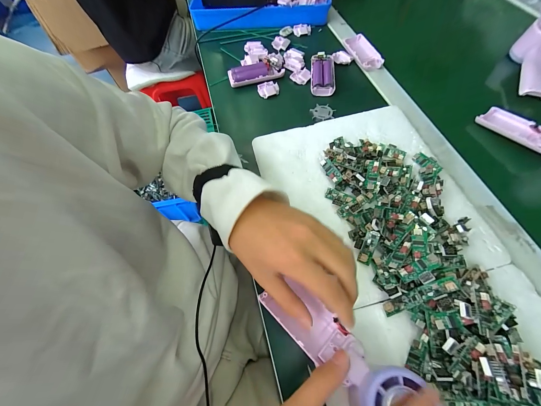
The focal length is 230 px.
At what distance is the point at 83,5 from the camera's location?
0.723 m

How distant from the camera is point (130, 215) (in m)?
0.253

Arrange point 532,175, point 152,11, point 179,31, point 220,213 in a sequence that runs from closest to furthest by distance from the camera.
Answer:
1. point 220,213
2. point 532,175
3. point 152,11
4. point 179,31

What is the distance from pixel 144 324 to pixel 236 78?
414 mm

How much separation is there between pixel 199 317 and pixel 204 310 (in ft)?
0.035

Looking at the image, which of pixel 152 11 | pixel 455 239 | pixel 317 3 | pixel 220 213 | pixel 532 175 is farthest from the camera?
pixel 152 11

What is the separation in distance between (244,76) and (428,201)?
0.366m

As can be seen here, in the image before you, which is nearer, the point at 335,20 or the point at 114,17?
the point at 335,20

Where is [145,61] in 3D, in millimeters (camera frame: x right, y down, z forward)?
(-462, -519, 853)

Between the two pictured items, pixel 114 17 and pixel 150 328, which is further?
pixel 114 17

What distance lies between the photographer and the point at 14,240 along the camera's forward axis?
0.484 feet

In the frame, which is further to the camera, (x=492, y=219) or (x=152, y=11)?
(x=152, y=11)

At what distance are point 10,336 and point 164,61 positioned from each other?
94.9 cm

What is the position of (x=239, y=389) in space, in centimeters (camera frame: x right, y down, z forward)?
(-4.4, 26.9, 33.4)

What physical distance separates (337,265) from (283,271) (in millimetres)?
47

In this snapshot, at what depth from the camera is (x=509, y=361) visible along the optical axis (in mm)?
199

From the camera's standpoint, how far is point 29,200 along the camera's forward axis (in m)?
0.159

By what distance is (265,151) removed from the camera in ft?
1.142

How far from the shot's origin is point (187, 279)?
1.109ft

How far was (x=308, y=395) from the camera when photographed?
0.177 m

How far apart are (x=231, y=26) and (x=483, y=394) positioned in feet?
2.307

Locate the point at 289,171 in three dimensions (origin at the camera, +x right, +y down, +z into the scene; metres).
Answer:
(0.028, -0.045, 0.335)

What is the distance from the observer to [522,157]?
1.161 ft
